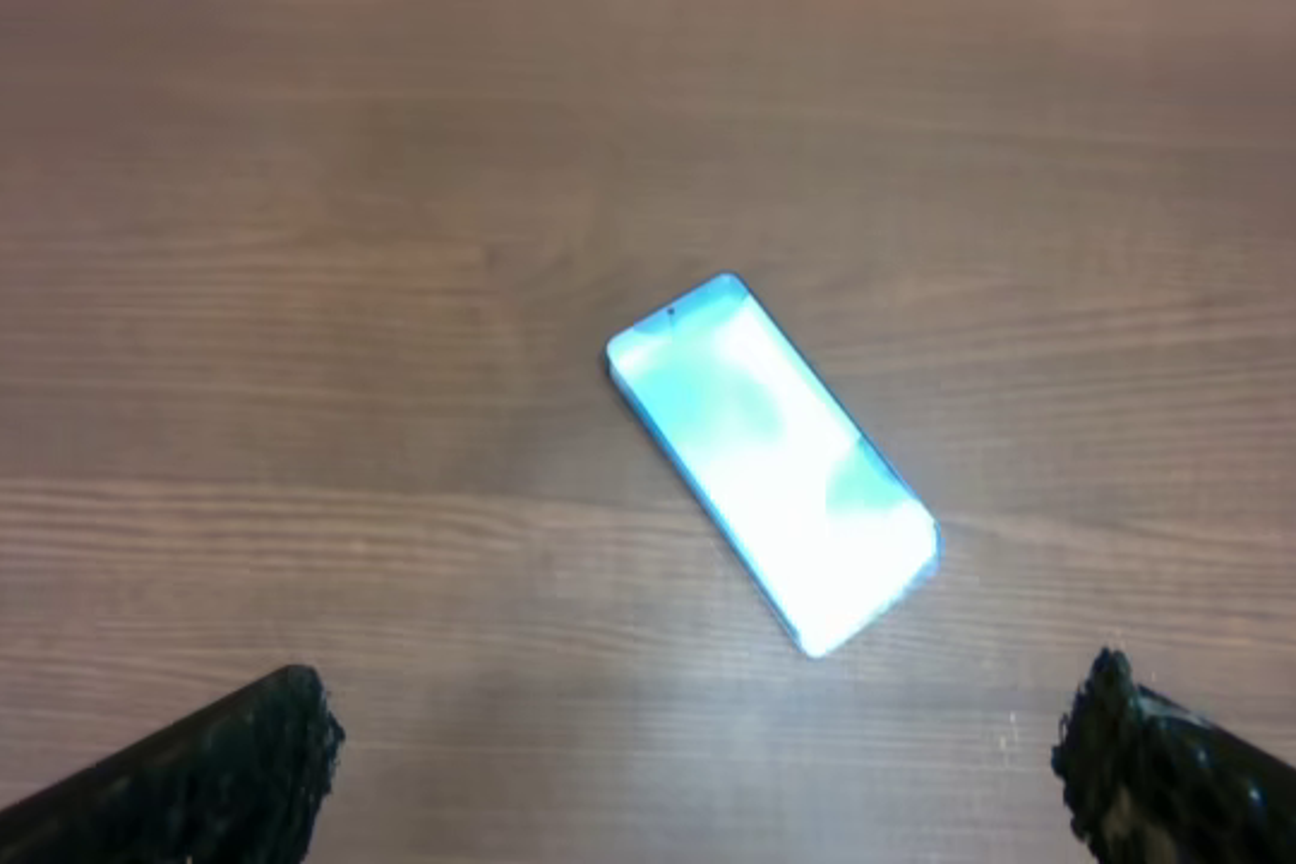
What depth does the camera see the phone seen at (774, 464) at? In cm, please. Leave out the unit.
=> 33.2
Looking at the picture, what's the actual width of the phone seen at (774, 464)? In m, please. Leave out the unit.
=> 0.075
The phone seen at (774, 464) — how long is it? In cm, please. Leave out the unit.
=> 16.1
